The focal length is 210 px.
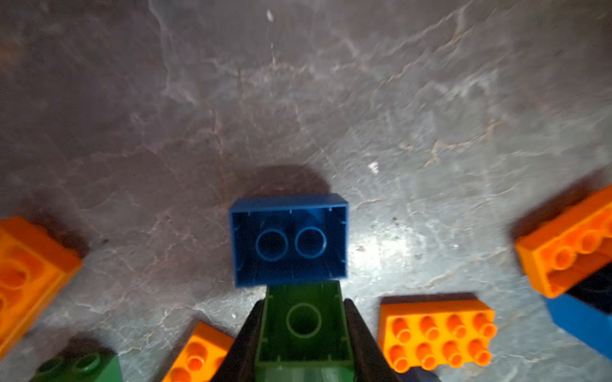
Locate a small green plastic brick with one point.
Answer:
(302,330)

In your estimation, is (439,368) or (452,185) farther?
(439,368)

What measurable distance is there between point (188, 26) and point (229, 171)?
5.9 cm

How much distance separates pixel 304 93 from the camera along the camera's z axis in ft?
0.329

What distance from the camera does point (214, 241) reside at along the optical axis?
4.27 inches

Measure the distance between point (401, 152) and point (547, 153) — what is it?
0.085 metres

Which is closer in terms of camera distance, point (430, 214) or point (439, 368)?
point (430, 214)

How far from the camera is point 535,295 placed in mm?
135

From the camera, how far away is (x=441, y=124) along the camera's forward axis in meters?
0.110

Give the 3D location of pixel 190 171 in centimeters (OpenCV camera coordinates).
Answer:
(-5.3, -0.8, 10.2)

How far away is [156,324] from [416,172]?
0.156m

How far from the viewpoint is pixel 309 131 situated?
0.104 m

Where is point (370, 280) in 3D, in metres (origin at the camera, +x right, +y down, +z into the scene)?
(0.038, 0.048, 0.121)

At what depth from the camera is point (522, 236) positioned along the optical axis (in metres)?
0.126

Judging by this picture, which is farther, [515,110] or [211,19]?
[515,110]

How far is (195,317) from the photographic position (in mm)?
114

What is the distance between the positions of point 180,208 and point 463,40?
15.6cm

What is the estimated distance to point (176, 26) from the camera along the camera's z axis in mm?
91
